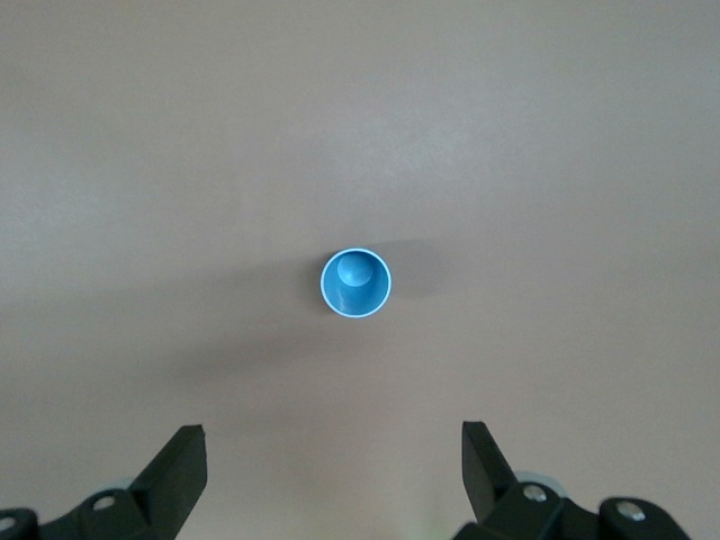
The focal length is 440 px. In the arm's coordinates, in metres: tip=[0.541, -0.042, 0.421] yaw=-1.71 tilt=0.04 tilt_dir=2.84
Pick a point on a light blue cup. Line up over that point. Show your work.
Light blue cup: pixel (356, 281)
Spot straight below the gripper: (353, 269)
Offset right in the picture: about 0.003 m
Offset up in the picture: about -0.017 m
Picture right, in the arm's axes = (cos(yaw), sin(yaw)) = (cos(-1.71), sin(-1.71)) = (-0.139, -0.990)
Picture up, in the arm's axes = (-sin(yaw), cos(yaw)) = (0.990, -0.139)
Move = offset right * picture right + offset up * picture up = 0.003 * (-0.139, -0.990) + (-0.017) * (0.990, -0.139) = (-0.017, -0.001) m
Target = tip + move = (0.541, -0.042) + (-0.017, -0.001) = (0.524, -0.043) m
Length of the move = sqrt((-0.017)^2 + (-0.001)^2) = 0.017 m
Already lined up (within 0.02 m)? 0.017 < 0.02, so yes
